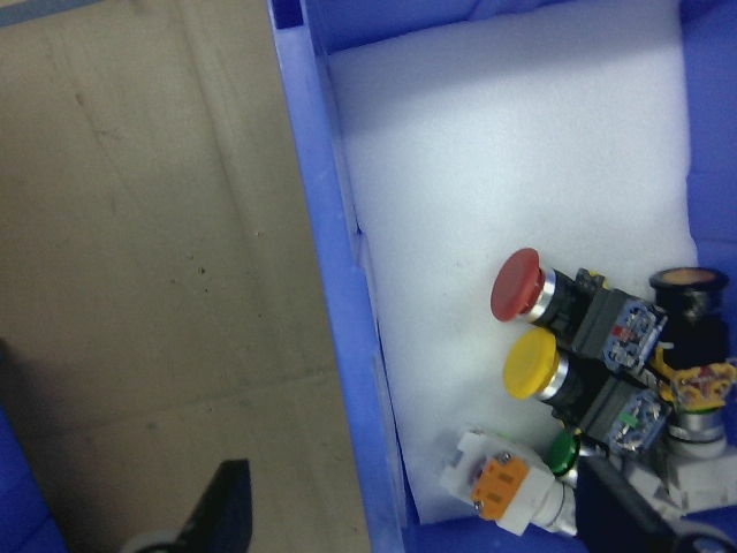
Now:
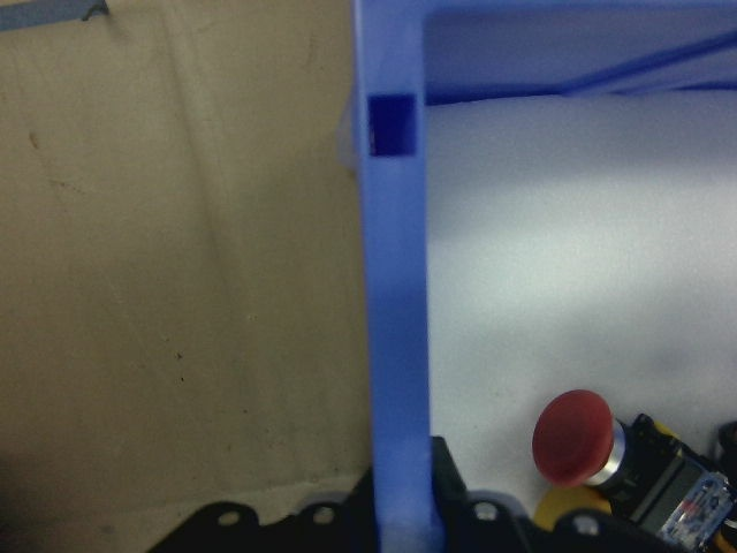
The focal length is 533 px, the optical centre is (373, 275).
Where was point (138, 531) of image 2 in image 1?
[177, 427]
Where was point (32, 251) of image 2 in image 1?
[81, 190]
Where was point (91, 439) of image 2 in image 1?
[134, 347]
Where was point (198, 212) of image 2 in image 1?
[211, 148]
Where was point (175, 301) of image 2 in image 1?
[197, 224]
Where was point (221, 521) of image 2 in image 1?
on the gripper
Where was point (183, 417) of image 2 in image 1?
[209, 323]
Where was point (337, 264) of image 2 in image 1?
hidden
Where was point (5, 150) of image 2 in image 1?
[57, 108]
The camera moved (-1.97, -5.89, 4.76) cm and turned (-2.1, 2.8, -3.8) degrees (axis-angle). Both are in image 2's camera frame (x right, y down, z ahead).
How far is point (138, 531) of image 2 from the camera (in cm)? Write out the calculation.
Match in image 1: (177, 427)
Lens distortion: small
Without the rotation = (177, 427) rotated by (2.1, -2.8, 3.8) degrees = (140, 395)
Parallax in y = 395 - 531 = -136 px
Pixels from centre = 395 - 275 = 120 px
Depth = (focal length * move down - pixels from centre * move ahead) / parallax = (533 * (-5.89) - 120 * 4.76) / (-136) = (-3139.37 - 571.2) / (-136) = -3710.57 / (-136) = 27.3 cm
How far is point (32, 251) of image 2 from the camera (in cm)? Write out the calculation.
Match in image 1: (81, 190)
Lens distortion: small
Without the rotation = (81, 190) rotated by (2.1, -2.8, 3.8) degrees = (51, 146)
Parallax in y = 146 - 251 = -105 px
Pixels from centre = 146 - 275 = -129 px
Depth = (focal length * move down - pixels from centre * move ahead) / parallax = (533 * (-5.89) - (-129) * 4.76) / (-105) = (-3139.37 - (-614.04)) / (-105) = -2525.33 / (-105) = 24.1 cm
